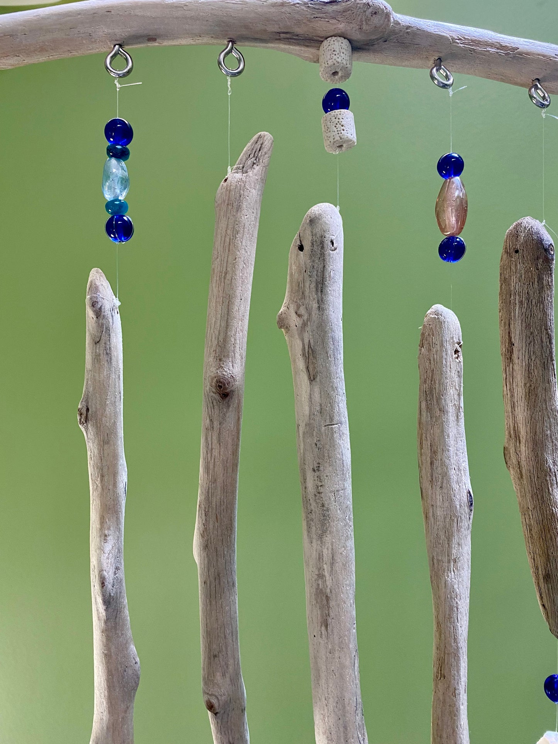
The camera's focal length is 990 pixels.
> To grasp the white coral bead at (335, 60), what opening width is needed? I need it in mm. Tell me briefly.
roughly 11 mm
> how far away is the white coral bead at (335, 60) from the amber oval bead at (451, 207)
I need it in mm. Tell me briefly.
67 mm
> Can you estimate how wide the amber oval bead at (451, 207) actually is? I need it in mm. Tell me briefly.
About 11 mm across.
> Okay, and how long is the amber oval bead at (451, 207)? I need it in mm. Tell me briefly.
About 21 mm.
